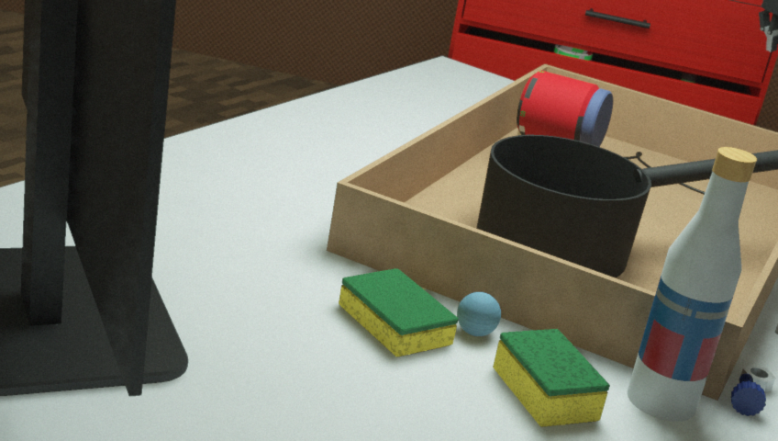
From the viewpoint of this photo, the nut at (761, 376) is 1.06 m away.
The picture puts the point at (472, 82) at a depth of 1.76 m.
From the lens, the bolt at (748, 396) is about 0.99 m away.
Along the camera's viewing axis, the pot at (571, 217) is 1.14 m out.
The z-distance from the camera to the ball at (479, 314) is 1.03 m.
When the point at (531, 93) and the point at (655, 334) are compared by camera distance, the farther is the point at (531, 93).
The point at (515, 30) is at a depth of 2.31 m.
